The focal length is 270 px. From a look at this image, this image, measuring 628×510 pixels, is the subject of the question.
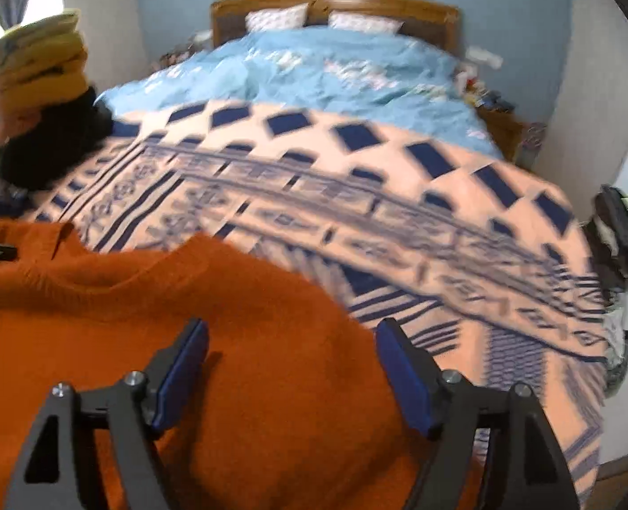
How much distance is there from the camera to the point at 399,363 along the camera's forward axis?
0.284ft

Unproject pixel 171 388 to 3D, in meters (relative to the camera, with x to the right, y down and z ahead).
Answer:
(-0.041, 0.040, 0.066)

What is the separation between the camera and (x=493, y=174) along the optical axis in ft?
0.841

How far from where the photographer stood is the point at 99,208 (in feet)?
0.689

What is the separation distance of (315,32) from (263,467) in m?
1.602

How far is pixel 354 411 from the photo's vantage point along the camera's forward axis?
9.5cm

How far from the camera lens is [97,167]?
265 mm

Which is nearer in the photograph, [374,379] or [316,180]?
[374,379]

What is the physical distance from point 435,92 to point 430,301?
90.6cm

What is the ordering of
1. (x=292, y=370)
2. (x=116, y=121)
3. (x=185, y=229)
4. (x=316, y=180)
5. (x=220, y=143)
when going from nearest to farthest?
(x=292, y=370) → (x=185, y=229) → (x=316, y=180) → (x=220, y=143) → (x=116, y=121)

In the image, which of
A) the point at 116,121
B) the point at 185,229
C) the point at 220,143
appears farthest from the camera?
the point at 116,121

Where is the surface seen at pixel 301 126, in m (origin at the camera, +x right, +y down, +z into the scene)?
(-0.013, -0.152, 0.299)

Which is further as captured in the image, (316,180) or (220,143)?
(220,143)

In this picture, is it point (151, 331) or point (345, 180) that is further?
point (345, 180)

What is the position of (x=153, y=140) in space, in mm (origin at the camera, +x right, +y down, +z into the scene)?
(-206, -150, 290)

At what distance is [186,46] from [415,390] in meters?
2.767

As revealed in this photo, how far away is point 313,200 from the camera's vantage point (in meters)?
0.210

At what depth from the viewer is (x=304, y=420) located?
0.090 metres

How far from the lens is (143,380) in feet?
0.205

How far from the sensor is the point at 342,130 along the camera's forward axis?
29.4cm

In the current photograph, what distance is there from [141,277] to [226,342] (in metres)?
0.054

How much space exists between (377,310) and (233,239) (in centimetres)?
10.6

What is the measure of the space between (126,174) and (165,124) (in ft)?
0.411
